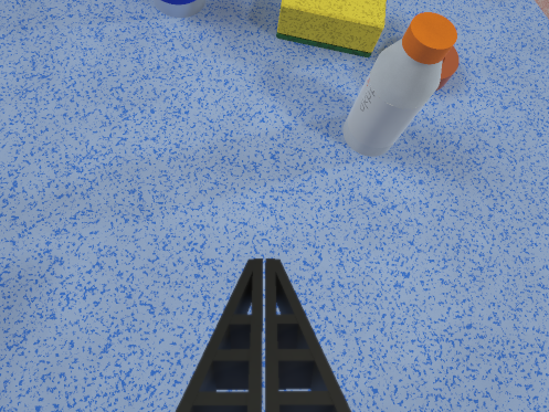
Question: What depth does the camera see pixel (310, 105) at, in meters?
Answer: approximately 0.348 meters

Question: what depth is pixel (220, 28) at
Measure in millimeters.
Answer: approximately 369 millimeters

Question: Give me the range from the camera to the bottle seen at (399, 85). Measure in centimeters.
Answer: approximately 25.5 centimeters

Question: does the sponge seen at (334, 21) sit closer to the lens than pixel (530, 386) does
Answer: no

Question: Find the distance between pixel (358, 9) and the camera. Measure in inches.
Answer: approximately 13.5 inches

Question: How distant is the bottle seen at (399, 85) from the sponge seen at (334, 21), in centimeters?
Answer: approximately 12.7 centimeters

